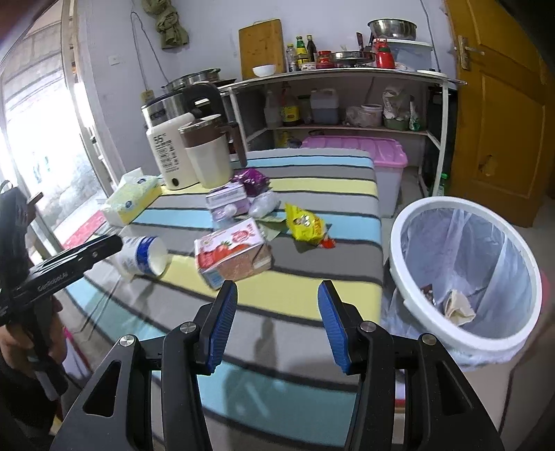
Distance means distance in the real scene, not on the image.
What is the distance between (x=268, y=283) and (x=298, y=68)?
1318 mm

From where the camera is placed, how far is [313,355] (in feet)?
0.48

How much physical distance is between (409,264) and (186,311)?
0.31 meters

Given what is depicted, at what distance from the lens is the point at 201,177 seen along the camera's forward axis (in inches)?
15.75

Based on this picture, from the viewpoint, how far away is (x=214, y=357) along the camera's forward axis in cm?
6.7

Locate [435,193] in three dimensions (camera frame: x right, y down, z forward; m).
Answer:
(0.784, -0.197, 0.817)

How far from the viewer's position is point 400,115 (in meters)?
0.87

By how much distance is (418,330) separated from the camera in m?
0.15

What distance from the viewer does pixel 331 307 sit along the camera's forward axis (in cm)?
9.2

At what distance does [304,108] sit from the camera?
111.1cm

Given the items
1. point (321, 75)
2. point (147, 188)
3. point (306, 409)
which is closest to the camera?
point (306, 409)

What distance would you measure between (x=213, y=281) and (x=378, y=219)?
21.3 cm

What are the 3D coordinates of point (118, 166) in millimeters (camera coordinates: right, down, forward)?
(-1049, -448, 1084)

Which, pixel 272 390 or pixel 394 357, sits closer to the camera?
pixel 394 357

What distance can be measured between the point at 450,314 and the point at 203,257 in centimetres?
36.4

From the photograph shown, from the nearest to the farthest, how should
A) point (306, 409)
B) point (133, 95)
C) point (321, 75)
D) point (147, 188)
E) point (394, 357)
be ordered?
point (394, 357) < point (306, 409) < point (147, 188) < point (321, 75) < point (133, 95)

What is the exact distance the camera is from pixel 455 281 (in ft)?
0.92

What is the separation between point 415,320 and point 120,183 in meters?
0.59

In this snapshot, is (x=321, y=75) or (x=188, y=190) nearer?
(x=188, y=190)

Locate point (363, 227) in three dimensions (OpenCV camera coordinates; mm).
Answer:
(107, -8, 246)

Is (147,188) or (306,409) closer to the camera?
(306,409)

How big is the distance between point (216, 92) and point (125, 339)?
0.45 m

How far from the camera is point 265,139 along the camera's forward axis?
1.29 m
